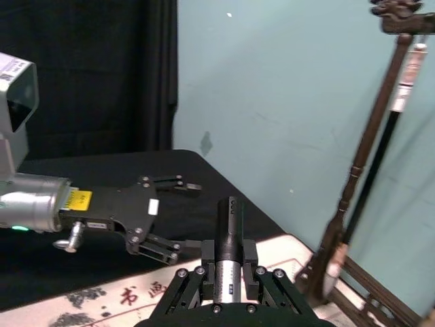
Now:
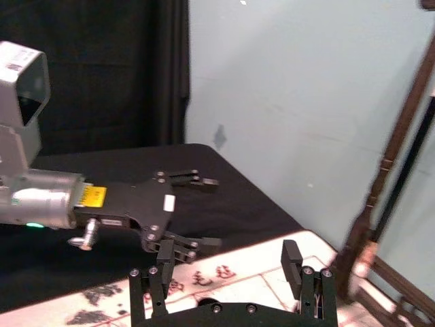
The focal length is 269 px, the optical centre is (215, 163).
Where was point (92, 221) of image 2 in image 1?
[78, 224]
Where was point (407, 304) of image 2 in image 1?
[374, 301]
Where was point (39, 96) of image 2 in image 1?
[28, 104]
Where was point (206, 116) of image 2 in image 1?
[193, 122]
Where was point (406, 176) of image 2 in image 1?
[371, 183]
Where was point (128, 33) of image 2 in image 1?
[117, 39]
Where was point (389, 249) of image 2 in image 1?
[362, 251]
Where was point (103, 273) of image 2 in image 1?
[87, 276]
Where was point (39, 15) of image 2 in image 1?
[27, 20]
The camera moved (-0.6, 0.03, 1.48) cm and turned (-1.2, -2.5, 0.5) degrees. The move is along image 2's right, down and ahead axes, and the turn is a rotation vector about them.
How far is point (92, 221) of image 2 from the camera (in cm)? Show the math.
Match in image 1: (78, 224)
Lens distortion: small
Corrected for the turn = (78, 224) rotated by (1.2, 2.5, -0.5) degrees = (94, 218)
Parallax in y = 218 − 221 = -3 px, too small to triangulate
Depth ≈ 26.2 cm
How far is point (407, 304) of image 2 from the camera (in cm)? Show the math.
Match in image 1: (374, 301)
Lens distortion: small
Corrected for the turn = (374, 301) rotated by (1.2, 2.5, -0.5) degrees = (390, 296)
Parallax in x = 390 − 407 = -17 px
Pixels from centre = 390 − 215 = 175 px
Depth = (focal length × move right − pixels from centre × move ahead) / parallax = (269 × (-0.6) − 175 × 1.48) / (-17) = (-161.4 − 259) / (-17) = -420.4 / (-17) = 24.7 cm
